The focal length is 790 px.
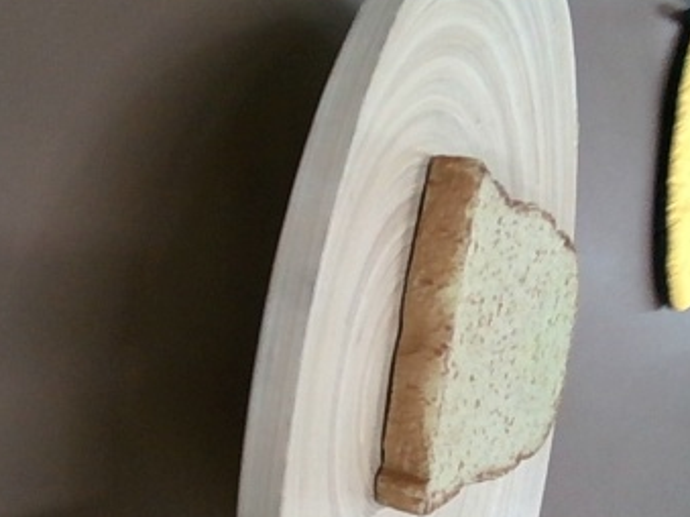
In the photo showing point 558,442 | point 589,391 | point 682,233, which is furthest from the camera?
point 682,233

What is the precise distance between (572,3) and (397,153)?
0.970 ft

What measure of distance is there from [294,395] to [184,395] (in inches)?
4.09

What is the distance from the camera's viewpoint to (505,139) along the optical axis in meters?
0.300

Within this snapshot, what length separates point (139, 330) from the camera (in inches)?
8.60

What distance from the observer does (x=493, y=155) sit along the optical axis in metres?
0.296

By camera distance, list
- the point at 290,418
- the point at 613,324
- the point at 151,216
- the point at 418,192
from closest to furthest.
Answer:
the point at 290,418
the point at 151,216
the point at 418,192
the point at 613,324

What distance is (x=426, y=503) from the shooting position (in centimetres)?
24.7

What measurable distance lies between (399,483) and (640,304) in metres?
0.408

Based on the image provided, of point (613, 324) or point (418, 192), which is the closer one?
point (418, 192)

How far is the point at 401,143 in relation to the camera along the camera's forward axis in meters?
0.234

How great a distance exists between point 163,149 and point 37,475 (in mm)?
96

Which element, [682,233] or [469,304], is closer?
[469,304]

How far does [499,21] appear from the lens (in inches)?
10.52

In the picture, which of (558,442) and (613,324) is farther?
(613,324)

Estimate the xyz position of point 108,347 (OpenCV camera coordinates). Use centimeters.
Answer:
(-6.4, 2.4, 21.0)

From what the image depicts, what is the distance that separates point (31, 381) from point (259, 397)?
8.1 centimetres

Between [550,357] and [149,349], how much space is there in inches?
7.24

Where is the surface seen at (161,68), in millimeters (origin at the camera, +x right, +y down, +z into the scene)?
(-52, -54, 228)

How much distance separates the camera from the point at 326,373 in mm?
212

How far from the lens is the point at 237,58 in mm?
253

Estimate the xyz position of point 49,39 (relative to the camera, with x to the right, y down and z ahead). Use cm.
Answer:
(-7.4, -5.4, 19.9)

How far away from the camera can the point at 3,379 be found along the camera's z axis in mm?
185
